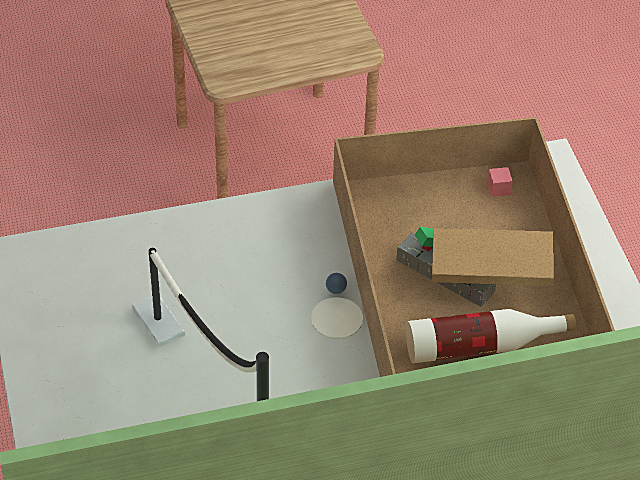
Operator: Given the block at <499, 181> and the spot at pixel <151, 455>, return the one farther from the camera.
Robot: the block at <499, 181>
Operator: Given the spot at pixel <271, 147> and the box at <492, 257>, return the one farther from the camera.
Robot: the spot at pixel <271, 147>
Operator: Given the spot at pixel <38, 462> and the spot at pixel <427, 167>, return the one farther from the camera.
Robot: the spot at pixel <427, 167>
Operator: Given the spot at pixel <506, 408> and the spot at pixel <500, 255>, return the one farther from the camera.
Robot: the spot at pixel <500, 255>
